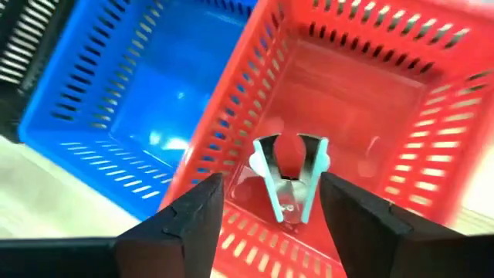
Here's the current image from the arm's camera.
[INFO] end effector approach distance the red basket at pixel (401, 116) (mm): 51
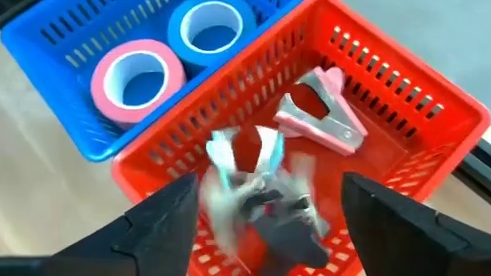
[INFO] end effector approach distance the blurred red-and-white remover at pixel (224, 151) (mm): 75
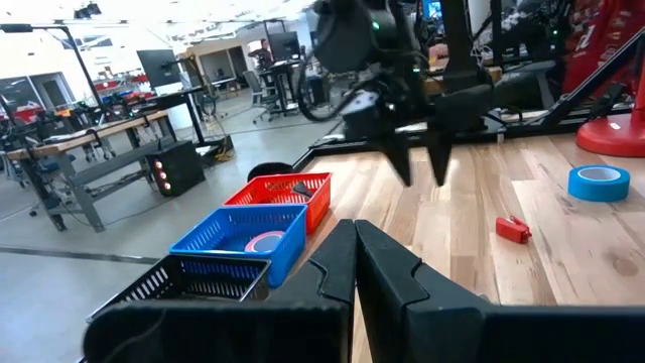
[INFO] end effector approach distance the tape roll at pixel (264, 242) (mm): 292
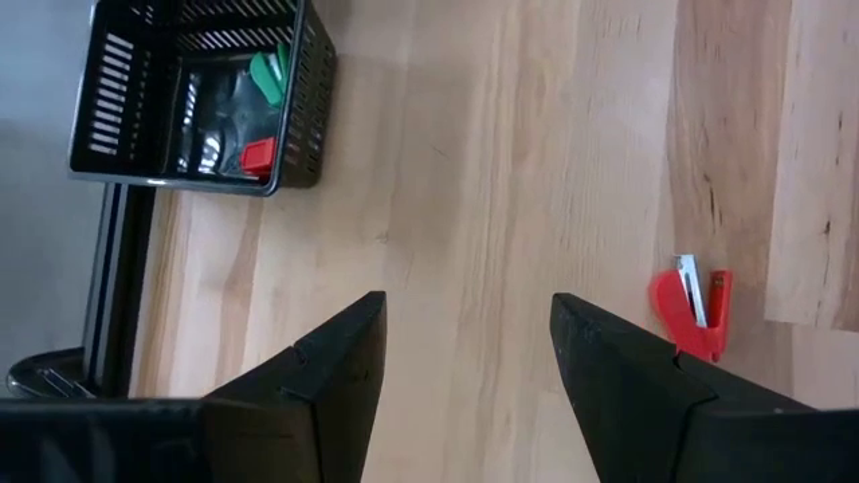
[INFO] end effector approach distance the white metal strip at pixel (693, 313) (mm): 61
